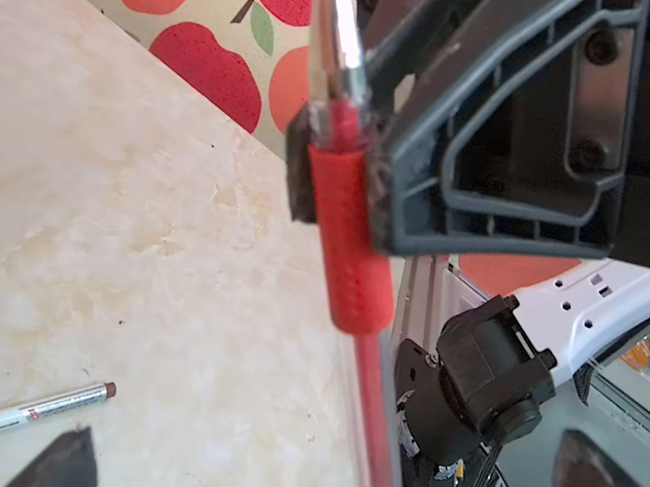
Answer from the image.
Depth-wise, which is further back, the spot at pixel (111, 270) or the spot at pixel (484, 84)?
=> the spot at pixel (111, 270)
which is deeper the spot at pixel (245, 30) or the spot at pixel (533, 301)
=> the spot at pixel (245, 30)
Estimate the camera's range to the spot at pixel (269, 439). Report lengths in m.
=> 0.430 m
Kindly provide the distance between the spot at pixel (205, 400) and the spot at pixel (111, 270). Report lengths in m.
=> 0.120 m
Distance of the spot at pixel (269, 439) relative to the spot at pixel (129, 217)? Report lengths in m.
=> 0.211 m
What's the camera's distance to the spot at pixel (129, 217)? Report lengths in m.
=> 0.478 m
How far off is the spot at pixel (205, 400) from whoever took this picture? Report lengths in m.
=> 0.417 m
